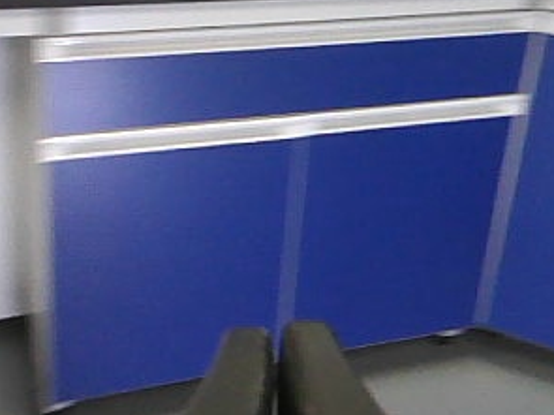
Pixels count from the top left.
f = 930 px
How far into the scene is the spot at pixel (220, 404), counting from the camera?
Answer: 9.5 centimetres
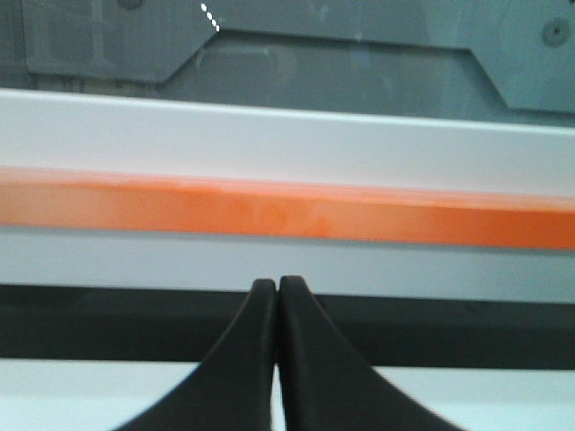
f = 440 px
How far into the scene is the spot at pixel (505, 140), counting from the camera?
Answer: 23.6 centimetres
